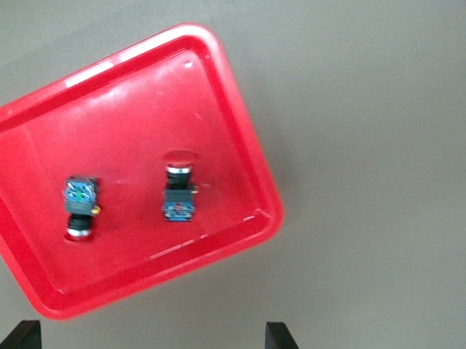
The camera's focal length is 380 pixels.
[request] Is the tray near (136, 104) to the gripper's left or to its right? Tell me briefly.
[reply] The tray lies to the gripper's left.
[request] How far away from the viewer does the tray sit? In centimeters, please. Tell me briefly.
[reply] The tray sits 44.0 cm from the camera.
